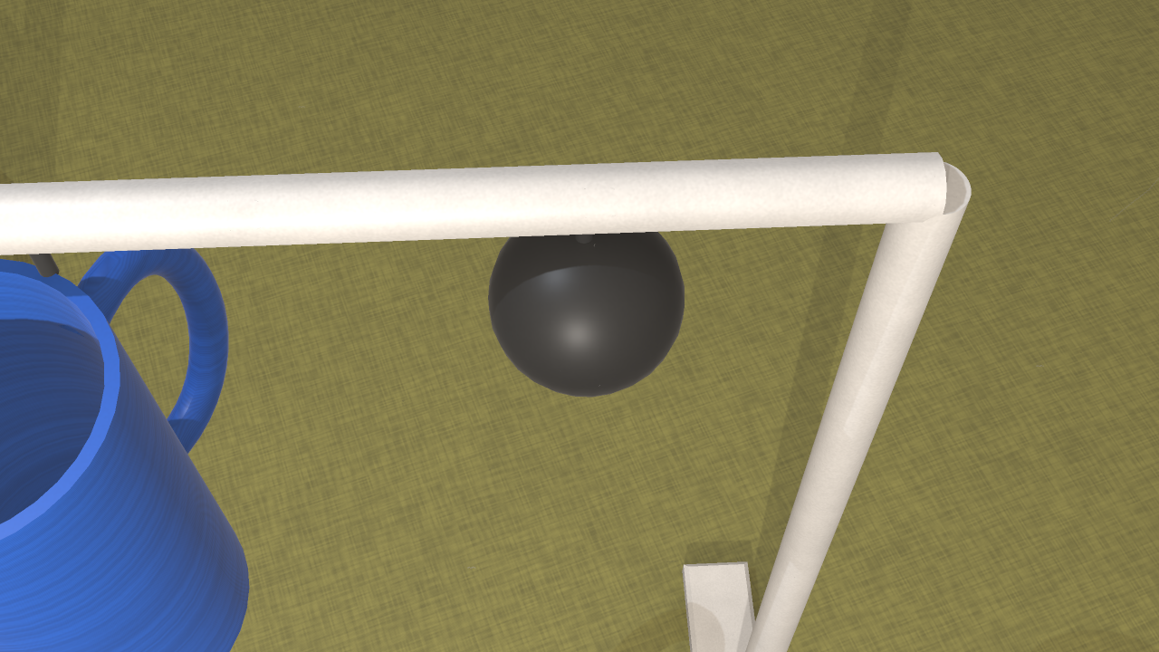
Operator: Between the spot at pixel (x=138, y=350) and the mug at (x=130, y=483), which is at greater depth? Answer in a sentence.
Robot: Of the spot at pixel (x=138, y=350) and the mug at (x=130, y=483), the one with the larger depth is the spot at pixel (x=138, y=350).
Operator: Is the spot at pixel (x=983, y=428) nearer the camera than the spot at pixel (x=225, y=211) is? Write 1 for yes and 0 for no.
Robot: 0
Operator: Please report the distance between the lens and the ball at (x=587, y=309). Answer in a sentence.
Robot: Measured from the camera, the ball at (x=587, y=309) is 269 mm away.
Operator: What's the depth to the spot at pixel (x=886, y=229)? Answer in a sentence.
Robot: Seen from the camera, the spot at pixel (x=886, y=229) lies at a depth of 278 mm.
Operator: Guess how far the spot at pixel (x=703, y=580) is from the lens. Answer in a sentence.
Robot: Seen from the camera, the spot at pixel (x=703, y=580) lies at a depth of 615 mm.
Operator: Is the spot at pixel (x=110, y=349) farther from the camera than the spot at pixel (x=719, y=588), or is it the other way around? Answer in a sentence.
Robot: Looking at the spot at pixel (x=110, y=349) and the spot at pixel (x=719, y=588), the one further back is the spot at pixel (x=719, y=588).
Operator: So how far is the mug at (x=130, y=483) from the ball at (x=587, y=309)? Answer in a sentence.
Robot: Measured in 3D, the distance from the mug at (x=130, y=483) to the ball at (x=587, y=309) is 98 mm.
